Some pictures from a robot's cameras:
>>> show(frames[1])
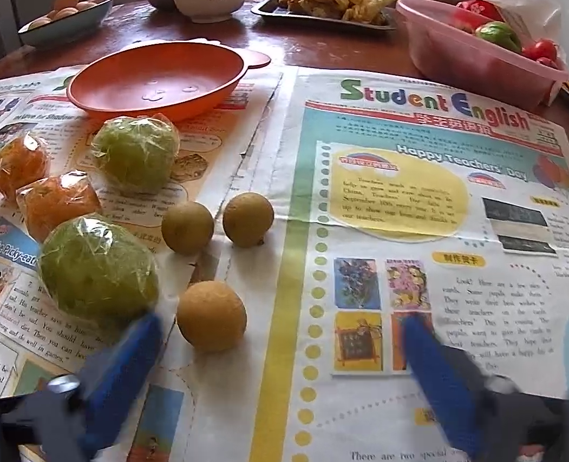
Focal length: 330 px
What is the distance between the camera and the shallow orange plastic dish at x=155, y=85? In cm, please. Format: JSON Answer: {"result_cm": 25.4}
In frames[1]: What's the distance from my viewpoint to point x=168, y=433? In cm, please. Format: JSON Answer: {"result_cm": 9.9}
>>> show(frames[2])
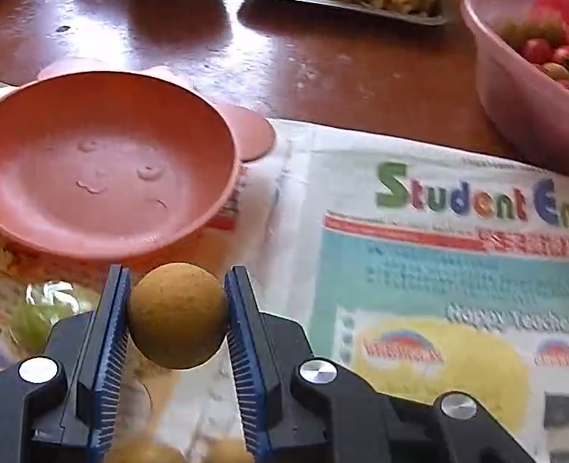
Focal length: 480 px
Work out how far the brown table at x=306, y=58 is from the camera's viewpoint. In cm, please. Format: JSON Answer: {"result_cm": 34.4}
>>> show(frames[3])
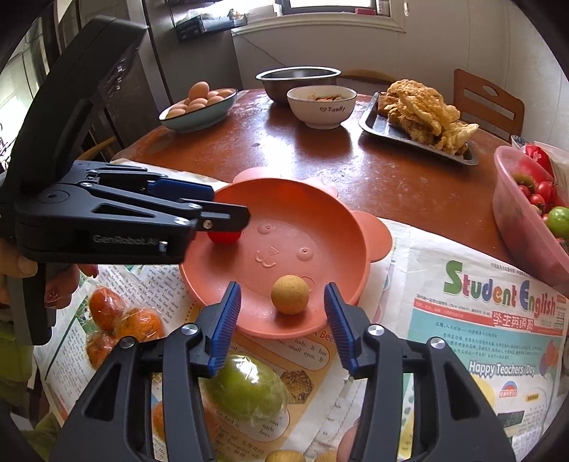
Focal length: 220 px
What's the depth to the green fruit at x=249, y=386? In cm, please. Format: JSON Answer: {"result_cm": 9.0}
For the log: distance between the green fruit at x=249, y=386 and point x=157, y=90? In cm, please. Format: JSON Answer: {"result_cm": 94.2}
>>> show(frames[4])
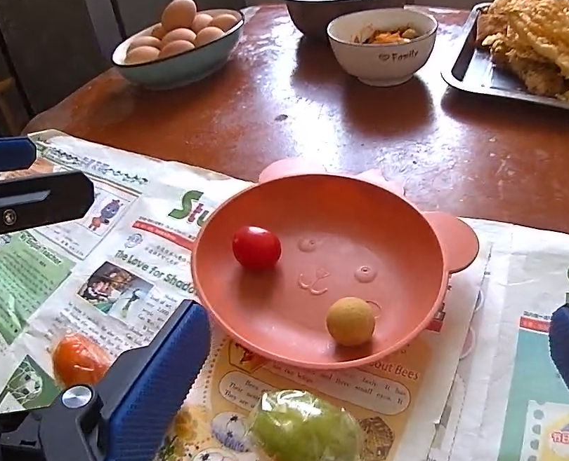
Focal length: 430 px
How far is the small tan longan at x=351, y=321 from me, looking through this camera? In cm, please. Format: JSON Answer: {"result_cm": 21.5}
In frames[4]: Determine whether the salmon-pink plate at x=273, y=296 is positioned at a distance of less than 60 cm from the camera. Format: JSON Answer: {"result": true}
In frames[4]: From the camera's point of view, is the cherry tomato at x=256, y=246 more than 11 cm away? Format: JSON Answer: {"result": true}
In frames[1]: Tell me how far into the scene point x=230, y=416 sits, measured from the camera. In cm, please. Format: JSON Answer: {"result_cm": 10.5}
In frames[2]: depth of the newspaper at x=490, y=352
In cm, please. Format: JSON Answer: {"result_cm": 20.3}
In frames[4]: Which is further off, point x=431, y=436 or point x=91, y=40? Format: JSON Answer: {"result": "point x=91, y=40"}
